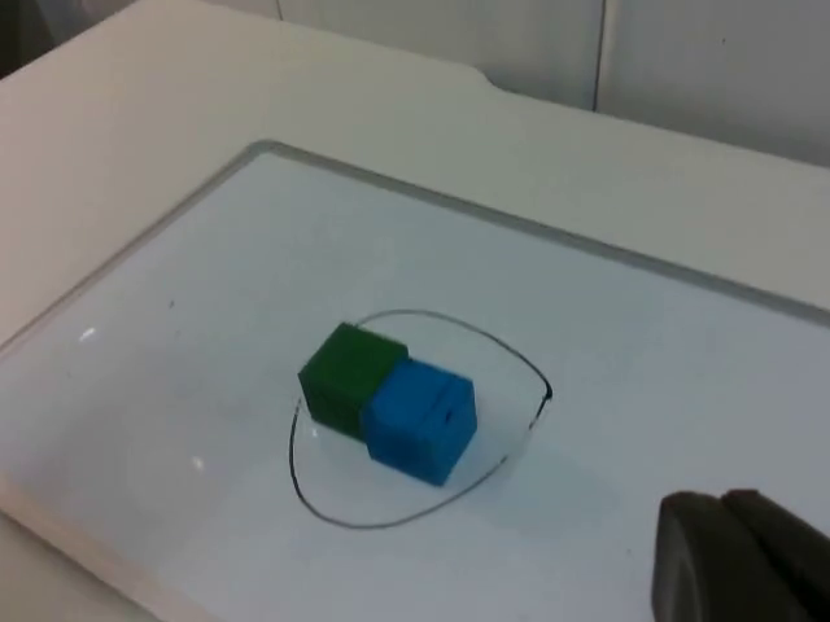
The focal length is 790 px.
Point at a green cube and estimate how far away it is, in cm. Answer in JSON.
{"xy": [355, 359], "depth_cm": 47.1}
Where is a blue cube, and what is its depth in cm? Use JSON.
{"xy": [419, 424], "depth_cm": 43.5}
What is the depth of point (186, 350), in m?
0.56
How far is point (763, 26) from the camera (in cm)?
65.5
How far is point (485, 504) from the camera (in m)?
0.46
